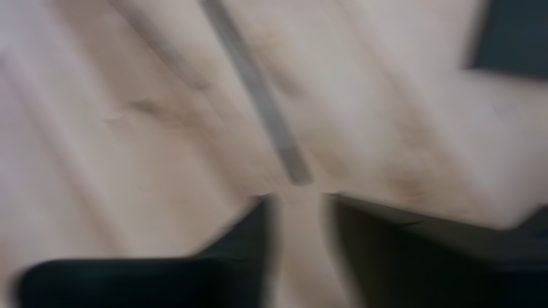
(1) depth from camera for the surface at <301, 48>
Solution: Approximately 0.177m.
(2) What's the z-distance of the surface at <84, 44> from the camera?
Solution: Approximately 0.197m.
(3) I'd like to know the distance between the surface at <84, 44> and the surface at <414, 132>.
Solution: Approximately 0.234m.
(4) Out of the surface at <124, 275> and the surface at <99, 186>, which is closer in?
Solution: The surface at <124, 275>.
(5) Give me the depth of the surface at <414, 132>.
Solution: Approximately 0.169m.
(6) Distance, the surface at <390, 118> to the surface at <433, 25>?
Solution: Approximately 0.061m.
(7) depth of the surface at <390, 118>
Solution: Approximately 0.171m.
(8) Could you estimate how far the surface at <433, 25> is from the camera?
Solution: Approximately 0.165m.
